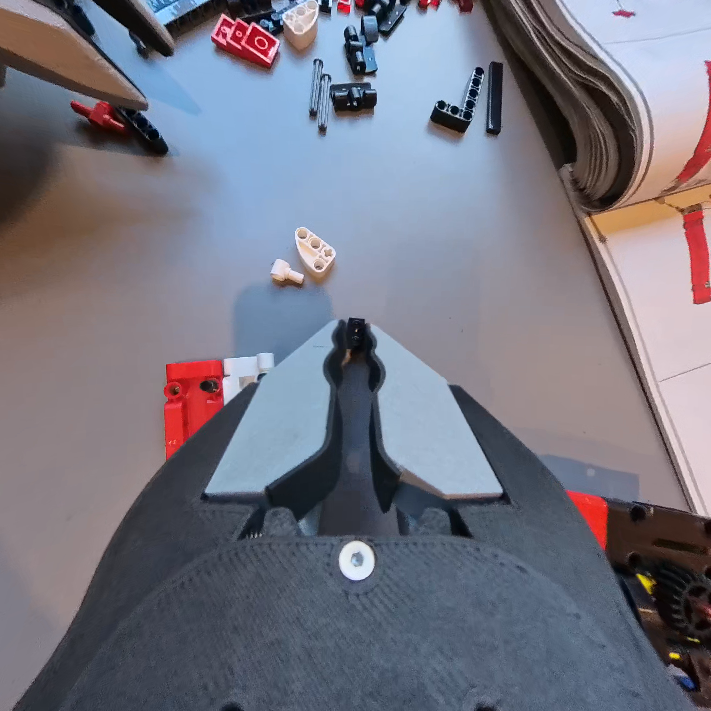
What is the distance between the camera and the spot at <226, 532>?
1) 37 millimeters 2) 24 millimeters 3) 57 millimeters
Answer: 3
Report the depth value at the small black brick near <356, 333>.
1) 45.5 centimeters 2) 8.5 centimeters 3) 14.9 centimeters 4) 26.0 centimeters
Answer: 3
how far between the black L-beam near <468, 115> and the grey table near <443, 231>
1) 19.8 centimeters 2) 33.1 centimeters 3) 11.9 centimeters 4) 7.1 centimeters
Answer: 4
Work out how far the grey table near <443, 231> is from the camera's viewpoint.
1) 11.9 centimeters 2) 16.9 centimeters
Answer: 2
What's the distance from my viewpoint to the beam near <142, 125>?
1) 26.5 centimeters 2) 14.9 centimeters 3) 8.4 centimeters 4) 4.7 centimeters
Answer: 2
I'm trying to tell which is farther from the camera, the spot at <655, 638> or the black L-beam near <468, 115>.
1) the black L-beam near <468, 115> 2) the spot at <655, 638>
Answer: 1
